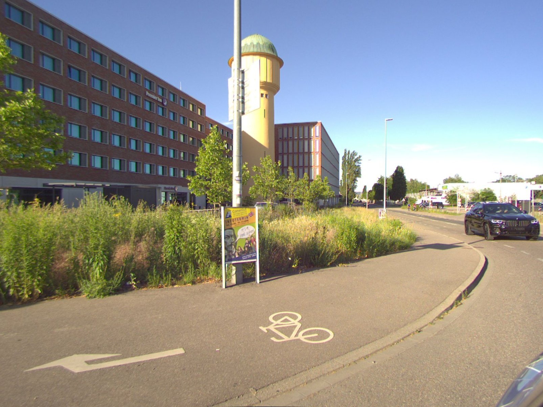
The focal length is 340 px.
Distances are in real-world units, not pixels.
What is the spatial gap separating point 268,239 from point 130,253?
2.97m

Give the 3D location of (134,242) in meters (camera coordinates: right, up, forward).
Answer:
(-2.73, -0.75, 6.68)

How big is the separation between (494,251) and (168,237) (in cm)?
1058

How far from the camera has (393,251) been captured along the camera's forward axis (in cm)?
973

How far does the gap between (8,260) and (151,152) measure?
4846 cm

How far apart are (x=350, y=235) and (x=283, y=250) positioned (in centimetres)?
219

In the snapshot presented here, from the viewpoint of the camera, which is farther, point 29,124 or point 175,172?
point 175,172

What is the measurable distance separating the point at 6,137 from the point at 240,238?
10374 millimetres

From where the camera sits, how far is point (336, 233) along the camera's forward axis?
28.6 feet

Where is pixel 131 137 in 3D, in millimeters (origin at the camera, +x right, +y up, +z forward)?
(-19089, 8657, 45431)

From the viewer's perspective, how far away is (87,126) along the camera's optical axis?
38150 millimetres

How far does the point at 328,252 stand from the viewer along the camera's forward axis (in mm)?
7830

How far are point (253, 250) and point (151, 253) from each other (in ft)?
6.47

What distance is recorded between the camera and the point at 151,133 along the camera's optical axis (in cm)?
4995

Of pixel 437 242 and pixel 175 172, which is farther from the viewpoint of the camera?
pixel 175 172

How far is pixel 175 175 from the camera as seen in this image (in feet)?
185

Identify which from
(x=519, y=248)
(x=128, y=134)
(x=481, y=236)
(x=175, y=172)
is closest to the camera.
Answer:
(x=519, y=248)

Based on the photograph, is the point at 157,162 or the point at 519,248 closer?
the point at 519,248

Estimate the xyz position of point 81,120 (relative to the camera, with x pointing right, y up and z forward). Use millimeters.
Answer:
(-21350, 8994, 37428)

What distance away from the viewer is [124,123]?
44079 millimetres

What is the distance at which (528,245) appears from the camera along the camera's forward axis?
41.5 feet

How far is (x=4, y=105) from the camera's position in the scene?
9972 millimetres

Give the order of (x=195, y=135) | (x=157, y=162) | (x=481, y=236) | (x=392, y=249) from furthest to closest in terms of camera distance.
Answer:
(x=195, y=135) > (x=157, y=162) > (x=481, y=236) > (x=392, y=249)
